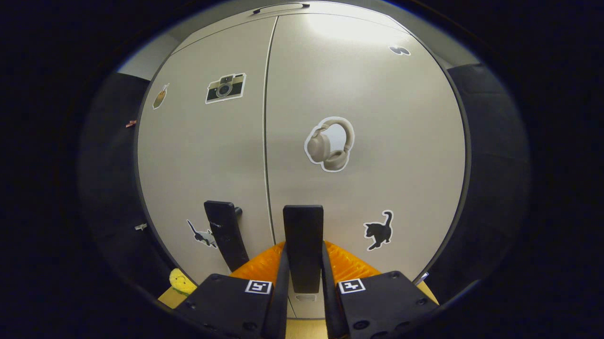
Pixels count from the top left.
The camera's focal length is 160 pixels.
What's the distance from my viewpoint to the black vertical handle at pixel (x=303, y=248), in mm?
110 millimetres
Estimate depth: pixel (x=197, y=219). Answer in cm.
15.2 centimetres
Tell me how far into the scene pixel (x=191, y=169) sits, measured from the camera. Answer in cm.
14.3 centimetres
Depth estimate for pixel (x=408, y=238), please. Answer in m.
0.138 metres
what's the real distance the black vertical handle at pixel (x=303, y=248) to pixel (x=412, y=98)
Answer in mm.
204 millimetres
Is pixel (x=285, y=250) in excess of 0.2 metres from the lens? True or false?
false
